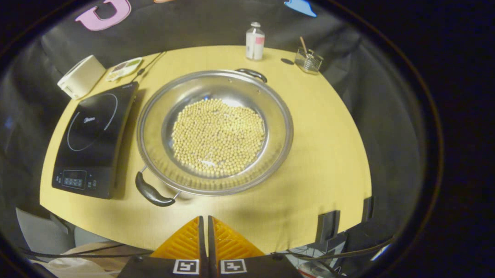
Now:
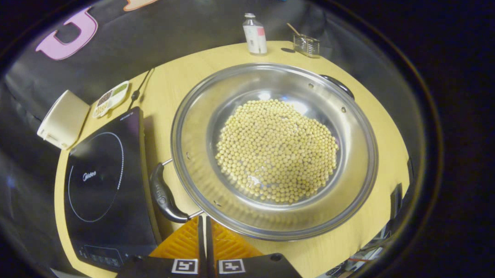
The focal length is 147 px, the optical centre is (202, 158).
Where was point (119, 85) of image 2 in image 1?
[133, 59]
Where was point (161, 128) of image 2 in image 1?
[147, 99]
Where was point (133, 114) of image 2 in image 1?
[132, 86]
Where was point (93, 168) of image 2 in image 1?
[93, 115]
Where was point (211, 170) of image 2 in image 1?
[159, 130]
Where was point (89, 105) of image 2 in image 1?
[105, 69]
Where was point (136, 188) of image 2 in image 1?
[114, 132]
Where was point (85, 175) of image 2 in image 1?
[86, 119]
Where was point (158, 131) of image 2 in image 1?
[143, 102]
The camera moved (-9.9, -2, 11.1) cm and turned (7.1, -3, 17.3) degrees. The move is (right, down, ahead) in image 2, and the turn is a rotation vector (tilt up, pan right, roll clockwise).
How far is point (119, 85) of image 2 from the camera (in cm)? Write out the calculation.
In image 1: (133, 59)
Lens distortion: too large to triangulate
Depth by eye ≈ 43.5 cm
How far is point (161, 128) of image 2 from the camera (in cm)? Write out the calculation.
In image 1: (147, 99)
Lens distortion: too large to triangulate
Depth by eye ≈ 29.3 cm
